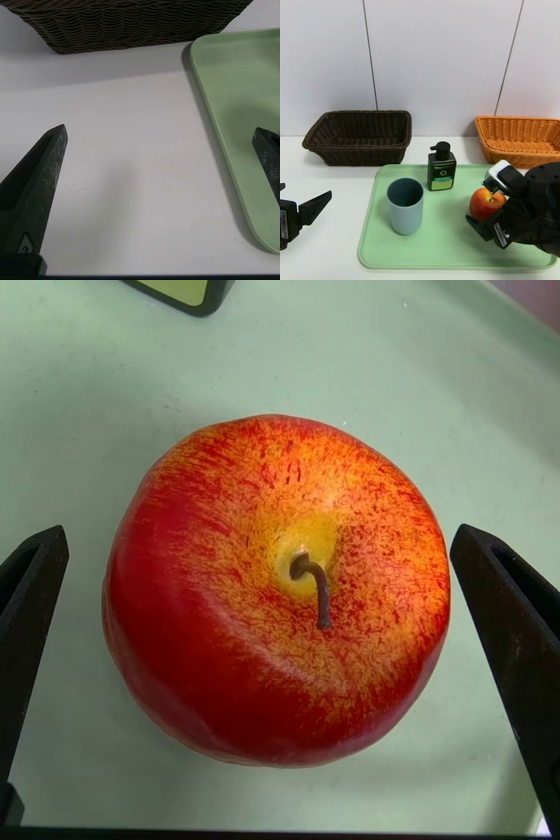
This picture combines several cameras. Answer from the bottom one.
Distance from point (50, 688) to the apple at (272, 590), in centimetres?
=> 8.3 centimetres
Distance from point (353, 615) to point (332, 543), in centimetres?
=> 1.5 centimetres
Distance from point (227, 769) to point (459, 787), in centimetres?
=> 7.7 centimetres
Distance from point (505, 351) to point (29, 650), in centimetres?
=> 21.3 centimetres
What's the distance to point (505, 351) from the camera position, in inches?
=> 8.5 inches
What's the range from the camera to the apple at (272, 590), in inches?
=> 3.6 inches
